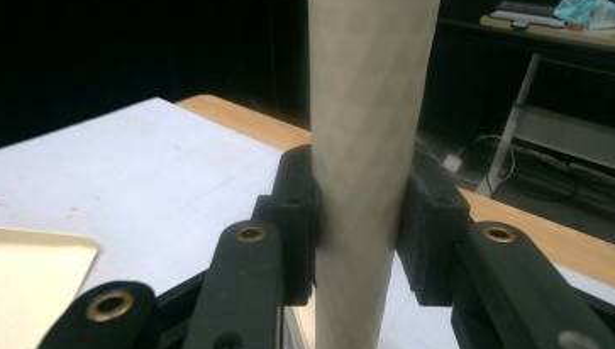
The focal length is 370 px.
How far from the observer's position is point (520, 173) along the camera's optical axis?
1.735 metres

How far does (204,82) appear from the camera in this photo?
149.1 centimetres

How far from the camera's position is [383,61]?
0.066 metres

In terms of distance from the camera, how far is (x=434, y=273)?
7.8 centimetres

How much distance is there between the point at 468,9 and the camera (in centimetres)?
158.7

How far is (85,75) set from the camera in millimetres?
1117

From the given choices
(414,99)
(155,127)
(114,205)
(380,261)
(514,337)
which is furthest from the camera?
(155,127)

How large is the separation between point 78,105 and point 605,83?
1751 millimetres

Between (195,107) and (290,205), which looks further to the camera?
(195,107)

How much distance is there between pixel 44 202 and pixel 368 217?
426 millimetres

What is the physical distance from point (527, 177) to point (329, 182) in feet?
6.379

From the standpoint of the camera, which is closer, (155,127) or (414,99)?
(414,99)

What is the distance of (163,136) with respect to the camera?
0.518m

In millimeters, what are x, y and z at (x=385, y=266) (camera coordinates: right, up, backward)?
(21, -24, -97)

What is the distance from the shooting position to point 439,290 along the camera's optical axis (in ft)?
0.262

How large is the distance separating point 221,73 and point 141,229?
128.6 cm

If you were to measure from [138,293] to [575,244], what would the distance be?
1.500 feet

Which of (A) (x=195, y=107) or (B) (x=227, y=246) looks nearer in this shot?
(B) (x=227, y=246)

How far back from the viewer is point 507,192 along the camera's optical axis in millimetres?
1618

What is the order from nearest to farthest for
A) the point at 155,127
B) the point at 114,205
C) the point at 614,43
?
1. the point at 114,205
2. the point at 155,127
3. the point at 614,43

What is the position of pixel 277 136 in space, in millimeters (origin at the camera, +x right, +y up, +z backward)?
(-46, 58, -563)

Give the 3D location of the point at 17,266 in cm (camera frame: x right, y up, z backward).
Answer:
(-24.5, -7.8, -32.3)

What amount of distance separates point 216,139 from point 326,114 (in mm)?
463
